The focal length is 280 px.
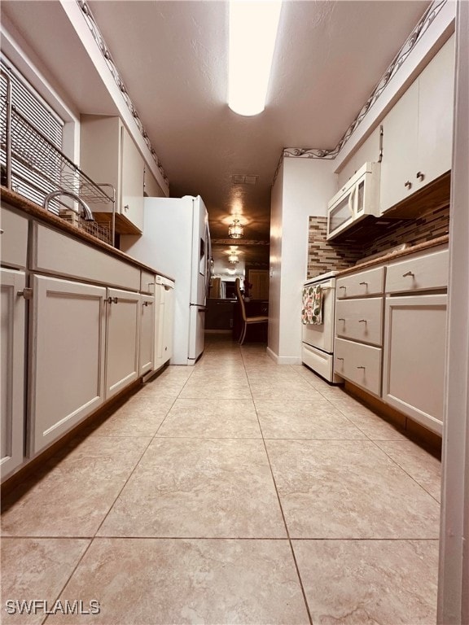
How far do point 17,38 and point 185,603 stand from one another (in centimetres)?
247

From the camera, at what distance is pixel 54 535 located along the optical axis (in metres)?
0.66

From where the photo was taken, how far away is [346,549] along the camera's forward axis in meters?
0.64

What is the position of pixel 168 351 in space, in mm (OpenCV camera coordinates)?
(-609, 355, 2578)

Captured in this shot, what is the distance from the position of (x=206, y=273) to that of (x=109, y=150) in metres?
1.63

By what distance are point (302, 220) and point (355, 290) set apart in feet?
4.87

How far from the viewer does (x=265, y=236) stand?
269 inches

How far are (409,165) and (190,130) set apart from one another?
2012mm

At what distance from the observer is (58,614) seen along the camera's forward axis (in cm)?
49

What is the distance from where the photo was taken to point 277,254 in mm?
3312

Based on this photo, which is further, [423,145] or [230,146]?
[230,146]

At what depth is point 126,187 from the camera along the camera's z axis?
7.77ft

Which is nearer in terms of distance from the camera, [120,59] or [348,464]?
[348,464]

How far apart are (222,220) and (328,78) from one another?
381 centimetres

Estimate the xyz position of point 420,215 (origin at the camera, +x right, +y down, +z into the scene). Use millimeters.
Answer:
(1368, -716, 2066)

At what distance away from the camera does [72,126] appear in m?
2.11

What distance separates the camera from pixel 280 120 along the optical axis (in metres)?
2.54

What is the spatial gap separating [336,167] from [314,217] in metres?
0.53

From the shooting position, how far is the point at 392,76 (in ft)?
6.29

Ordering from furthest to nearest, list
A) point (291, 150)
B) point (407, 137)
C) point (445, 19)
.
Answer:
1. point (291, 150)
2. point (407, 137)
3. point (445, 19)

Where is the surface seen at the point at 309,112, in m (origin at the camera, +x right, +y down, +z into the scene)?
(0.64, -1.73, 2.43)

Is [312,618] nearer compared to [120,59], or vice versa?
[312,618]

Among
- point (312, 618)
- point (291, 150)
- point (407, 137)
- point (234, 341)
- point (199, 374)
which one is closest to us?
point (312, 618)
